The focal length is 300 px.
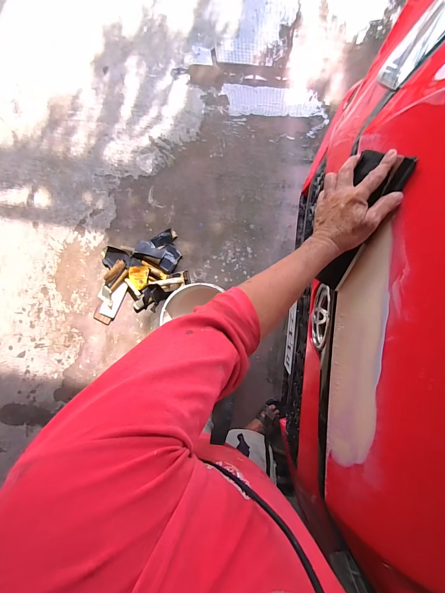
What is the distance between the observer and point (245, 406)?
1.41m

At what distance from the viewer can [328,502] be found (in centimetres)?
52.4

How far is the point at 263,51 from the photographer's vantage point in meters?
1.40

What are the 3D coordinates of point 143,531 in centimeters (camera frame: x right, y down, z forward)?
(-4.7, 13.9, 17.5)

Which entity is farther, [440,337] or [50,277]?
[50,277]

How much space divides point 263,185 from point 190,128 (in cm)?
45.2

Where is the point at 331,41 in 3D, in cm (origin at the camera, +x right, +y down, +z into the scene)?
(49.5, -115.3, 133.8)

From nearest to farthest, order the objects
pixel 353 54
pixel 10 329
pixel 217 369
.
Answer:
1. pixel 217 369
2. pixel 353 54
3. pixel 10 329

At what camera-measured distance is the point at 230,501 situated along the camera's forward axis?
249mm

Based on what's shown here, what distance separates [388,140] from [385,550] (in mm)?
666

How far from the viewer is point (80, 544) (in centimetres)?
15.6

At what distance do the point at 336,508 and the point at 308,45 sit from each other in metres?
1.73

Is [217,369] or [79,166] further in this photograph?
[79,166]

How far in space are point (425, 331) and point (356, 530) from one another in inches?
14.02

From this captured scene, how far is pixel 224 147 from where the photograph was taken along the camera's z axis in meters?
1.41

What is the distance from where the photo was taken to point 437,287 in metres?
0.43

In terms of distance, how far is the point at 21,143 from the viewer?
149.6 cm

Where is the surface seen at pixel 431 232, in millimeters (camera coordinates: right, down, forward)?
(311, -95, 441)

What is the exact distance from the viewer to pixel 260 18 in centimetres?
138.3

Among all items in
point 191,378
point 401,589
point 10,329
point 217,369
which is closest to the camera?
point 191,378

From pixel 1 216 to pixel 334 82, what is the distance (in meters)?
1.76

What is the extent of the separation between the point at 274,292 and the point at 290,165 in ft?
3.78

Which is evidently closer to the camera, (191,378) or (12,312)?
(191,378)
